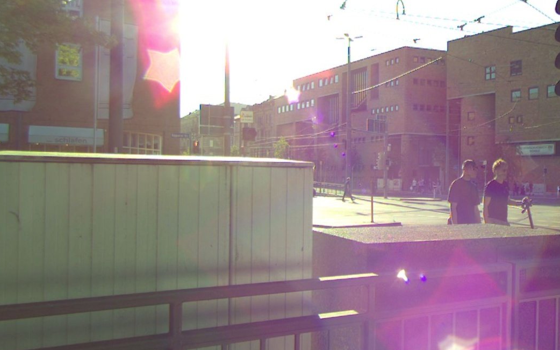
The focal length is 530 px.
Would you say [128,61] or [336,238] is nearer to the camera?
[336,238]

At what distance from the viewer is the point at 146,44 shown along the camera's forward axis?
92.2 ft

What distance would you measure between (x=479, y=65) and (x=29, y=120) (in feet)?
194

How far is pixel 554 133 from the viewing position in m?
59.9

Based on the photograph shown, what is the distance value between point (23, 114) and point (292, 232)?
17371 mm

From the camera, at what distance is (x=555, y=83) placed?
15.9ft

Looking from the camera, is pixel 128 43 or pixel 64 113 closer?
pixel 128 43

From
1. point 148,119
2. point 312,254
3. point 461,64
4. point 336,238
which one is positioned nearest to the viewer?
point 312,254

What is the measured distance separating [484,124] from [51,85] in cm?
5827

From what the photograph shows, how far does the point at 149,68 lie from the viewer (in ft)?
92.4

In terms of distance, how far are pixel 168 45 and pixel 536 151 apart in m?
60.7

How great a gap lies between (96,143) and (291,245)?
1851cm

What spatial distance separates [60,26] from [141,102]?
13.6m

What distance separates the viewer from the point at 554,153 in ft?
197

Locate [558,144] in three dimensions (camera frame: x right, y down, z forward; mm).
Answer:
(37807, -3945, 67563)

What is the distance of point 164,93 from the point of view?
2840cm

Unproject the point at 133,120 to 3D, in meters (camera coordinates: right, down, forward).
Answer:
(-7.25, -2.64, 27.89)

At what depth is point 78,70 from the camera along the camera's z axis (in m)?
27.2

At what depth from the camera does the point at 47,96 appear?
2662cm

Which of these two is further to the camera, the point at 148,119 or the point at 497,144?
the point at 497,144

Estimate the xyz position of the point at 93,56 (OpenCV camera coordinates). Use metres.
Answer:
(-7.49, -4.66, 22.83)

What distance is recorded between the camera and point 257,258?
32.7ft

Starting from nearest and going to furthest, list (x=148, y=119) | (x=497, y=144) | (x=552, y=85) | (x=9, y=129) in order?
(x=552, y=85), (x=9, y=129), (x=148, y=119), (x=497, y=144)
